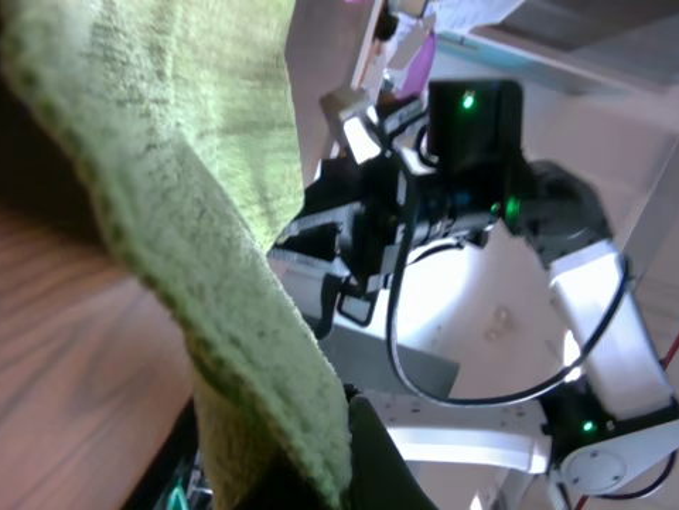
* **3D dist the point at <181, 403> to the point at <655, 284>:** 3.8 m
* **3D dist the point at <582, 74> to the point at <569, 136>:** 1.1 m
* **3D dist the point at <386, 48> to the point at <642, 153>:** 2.9 m
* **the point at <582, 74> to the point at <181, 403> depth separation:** 1.9 m
